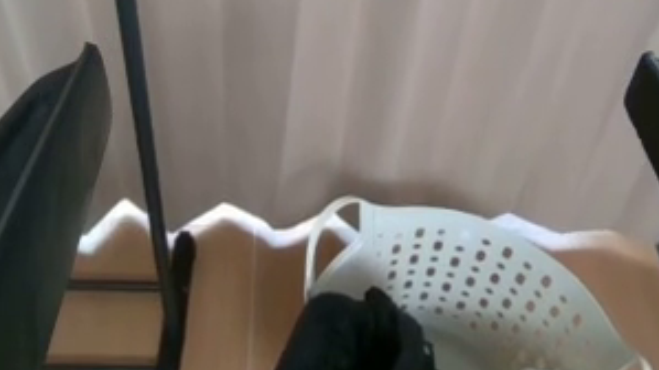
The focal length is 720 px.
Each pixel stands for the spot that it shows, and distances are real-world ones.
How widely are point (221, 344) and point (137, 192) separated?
334mm

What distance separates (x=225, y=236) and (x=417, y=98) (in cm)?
51.1

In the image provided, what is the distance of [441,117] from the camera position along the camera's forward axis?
1209 millimetres

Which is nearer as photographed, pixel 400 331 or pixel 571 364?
pixel 400 331

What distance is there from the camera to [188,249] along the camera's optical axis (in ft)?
4.531

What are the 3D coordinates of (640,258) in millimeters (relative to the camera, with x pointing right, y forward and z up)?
(635, 1499, -148)

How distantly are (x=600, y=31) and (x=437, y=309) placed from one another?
532mm

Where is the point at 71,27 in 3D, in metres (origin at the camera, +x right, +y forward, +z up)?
(-0.391, 1.058, 0.239)

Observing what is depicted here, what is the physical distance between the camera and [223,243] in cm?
142.5

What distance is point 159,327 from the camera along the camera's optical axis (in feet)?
4.264

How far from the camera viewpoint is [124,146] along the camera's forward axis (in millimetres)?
1295

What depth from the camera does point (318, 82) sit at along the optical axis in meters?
1.135

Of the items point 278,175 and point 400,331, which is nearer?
point 400,331

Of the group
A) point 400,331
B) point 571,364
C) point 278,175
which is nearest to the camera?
point 400,331

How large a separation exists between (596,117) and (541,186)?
198 millimetres

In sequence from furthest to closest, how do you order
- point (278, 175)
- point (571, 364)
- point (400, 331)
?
point (278, 175) → point (571, 364) → point (400, 331)

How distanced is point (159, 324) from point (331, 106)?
0.499 meters

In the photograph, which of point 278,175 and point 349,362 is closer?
point 349,362

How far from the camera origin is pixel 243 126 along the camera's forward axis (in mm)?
1233

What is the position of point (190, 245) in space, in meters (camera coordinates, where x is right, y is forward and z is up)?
(-0.268, 1.389, -0.113)

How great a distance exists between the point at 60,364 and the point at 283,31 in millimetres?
679

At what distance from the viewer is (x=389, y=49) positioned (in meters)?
1.082

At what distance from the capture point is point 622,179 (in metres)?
1.358
